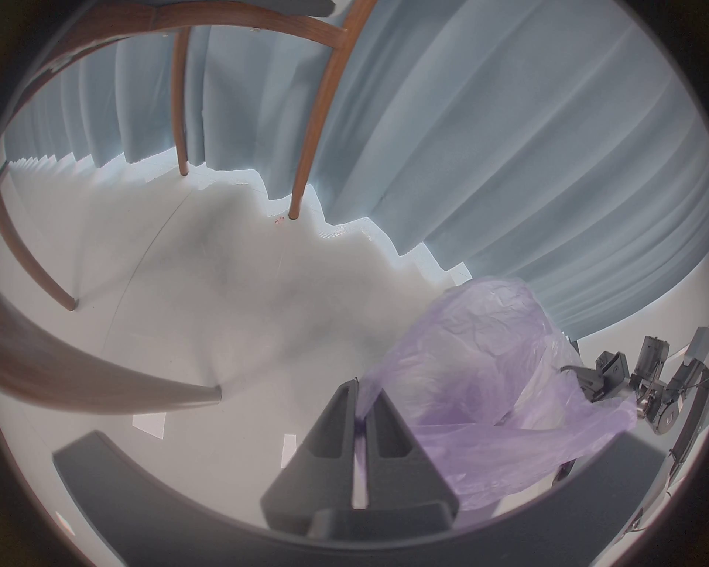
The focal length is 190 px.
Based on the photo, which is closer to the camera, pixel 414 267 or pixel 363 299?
pixel 363 299

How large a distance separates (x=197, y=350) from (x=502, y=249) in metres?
0.79

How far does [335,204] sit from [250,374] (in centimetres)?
38.8

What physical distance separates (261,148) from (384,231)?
37.5cm

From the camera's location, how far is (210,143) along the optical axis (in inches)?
12.34

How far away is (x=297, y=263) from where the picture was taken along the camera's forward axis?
41.7 cm

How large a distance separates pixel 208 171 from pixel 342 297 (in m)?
0.51

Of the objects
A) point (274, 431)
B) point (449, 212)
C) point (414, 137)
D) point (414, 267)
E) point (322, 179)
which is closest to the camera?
point (274, 431)

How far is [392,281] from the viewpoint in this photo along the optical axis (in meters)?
0.52

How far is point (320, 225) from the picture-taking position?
0.49m

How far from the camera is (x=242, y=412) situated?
0.25 m

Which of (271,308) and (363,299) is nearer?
(271,308)

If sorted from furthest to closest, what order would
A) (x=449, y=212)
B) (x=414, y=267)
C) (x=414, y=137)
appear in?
(x=414, y=267), (x=449, y=212), (x=414, y=137)

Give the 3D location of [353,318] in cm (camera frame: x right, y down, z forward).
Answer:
(-0.1, 7.6, 41.9)

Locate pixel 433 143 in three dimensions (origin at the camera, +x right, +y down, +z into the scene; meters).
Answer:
(0.155, -0.276, 0.305)

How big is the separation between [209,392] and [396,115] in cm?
50.1

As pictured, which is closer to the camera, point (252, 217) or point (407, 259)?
point (252, 217)

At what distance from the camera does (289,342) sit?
337 millimetres

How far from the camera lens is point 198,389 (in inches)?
6.57

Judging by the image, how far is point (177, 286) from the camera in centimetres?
27.9

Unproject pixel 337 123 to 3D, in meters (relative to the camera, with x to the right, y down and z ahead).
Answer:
(-0.036, -0.351, 0.340)

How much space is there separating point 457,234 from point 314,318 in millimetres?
431

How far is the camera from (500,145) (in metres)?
0.23
